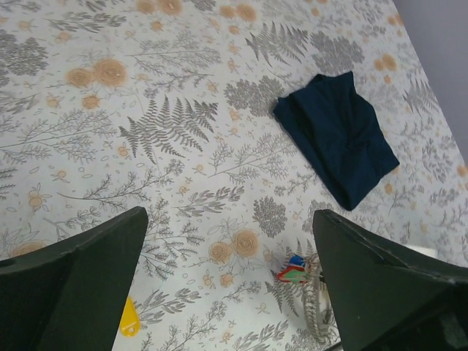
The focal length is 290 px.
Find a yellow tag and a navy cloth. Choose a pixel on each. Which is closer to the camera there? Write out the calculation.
Yellow tag: pixel (130, 325), depth ≈ 32.9 cm
Navy cloth: pixel (329, 121), depth ≈ 49.4 cm
Compare the depths: 32.9 < 49.4
Closer to the camera: yellow tag
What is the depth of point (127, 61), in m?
0.421
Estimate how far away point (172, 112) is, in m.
0.424
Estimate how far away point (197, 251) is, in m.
0.383
